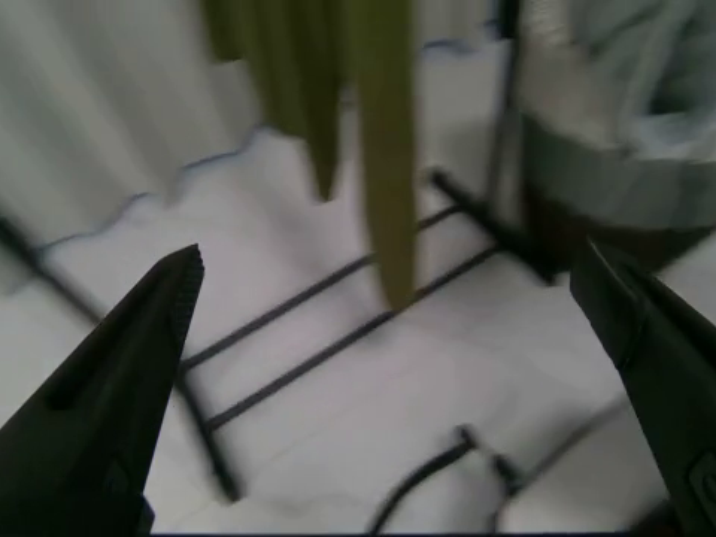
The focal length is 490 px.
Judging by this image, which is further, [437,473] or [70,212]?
[70,212]

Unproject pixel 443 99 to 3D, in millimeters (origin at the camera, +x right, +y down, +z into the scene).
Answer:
(237, -471, 1345)

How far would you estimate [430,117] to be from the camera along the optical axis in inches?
51.29

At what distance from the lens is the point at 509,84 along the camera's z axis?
793mm

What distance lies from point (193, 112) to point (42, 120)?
1.066 ft

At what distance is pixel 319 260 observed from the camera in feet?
3.500

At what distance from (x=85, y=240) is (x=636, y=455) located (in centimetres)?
121.8

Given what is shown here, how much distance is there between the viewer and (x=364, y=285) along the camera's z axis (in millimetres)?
1016

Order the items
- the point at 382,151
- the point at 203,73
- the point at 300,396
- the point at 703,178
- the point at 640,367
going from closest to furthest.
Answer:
the point at 640,367
the point at 382,151
the point at 703,178
the point at 300,396
the point at 203,73

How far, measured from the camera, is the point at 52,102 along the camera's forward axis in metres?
1.005

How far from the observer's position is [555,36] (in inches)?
26.41

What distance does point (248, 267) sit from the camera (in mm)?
1080

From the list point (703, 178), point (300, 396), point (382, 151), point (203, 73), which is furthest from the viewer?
point (203, 73)

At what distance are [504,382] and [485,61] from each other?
1.002 metres

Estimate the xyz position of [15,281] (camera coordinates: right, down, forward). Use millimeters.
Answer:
(-820, 31, 1126)

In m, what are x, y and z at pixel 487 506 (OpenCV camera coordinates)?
(0.202, 0.375, 0.756)

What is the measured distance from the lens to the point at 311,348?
37.33 inches

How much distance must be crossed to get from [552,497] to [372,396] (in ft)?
1.307

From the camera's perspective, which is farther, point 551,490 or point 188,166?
point 188,166

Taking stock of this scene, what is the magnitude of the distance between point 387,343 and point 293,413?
221 mm

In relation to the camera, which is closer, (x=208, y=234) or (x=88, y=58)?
(x=88, y=58)

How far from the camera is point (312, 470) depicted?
2.678 ft

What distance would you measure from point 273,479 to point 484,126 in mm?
979
